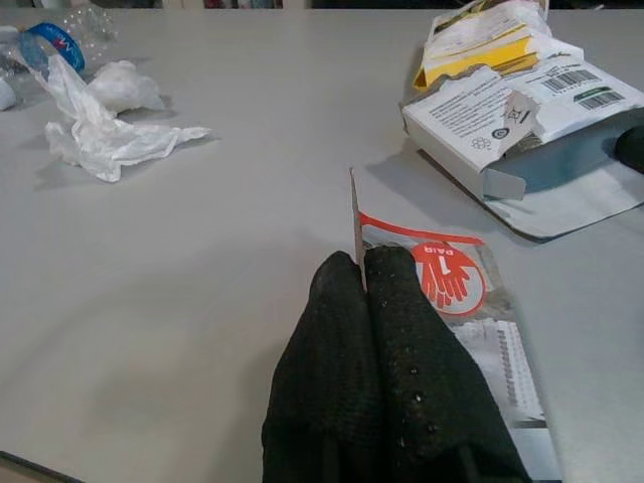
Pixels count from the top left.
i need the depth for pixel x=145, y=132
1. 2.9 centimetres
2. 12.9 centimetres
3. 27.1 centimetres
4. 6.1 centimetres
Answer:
3. 27.1 centimetres
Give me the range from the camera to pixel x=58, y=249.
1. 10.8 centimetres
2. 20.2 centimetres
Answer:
2. 20.2 centimetres
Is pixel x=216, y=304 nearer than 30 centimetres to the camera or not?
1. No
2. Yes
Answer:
2. Yes
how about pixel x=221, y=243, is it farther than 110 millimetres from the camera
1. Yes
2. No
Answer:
1. Yes
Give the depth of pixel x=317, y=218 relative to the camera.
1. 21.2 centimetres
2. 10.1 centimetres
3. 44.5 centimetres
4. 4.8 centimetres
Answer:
1. 21.2 centimetres
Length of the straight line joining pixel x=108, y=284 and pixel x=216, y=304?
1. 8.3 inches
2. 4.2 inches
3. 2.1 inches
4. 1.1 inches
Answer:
3. 2.1 inches
